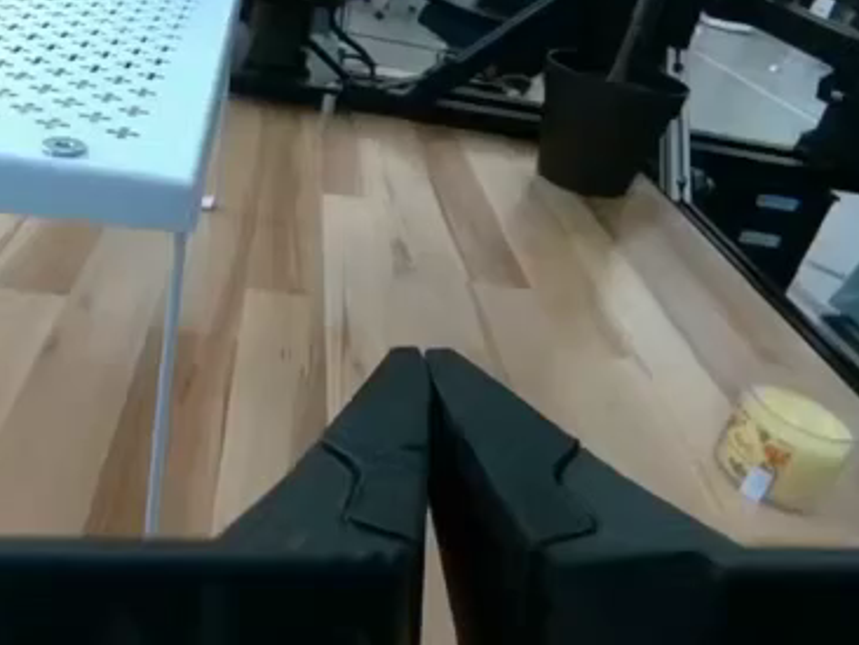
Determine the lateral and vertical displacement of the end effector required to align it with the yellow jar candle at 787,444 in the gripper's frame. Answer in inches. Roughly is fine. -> Right: 7 inches, then down: 5 inches.
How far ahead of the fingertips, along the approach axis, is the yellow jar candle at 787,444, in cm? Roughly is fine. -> 19 centimetres.
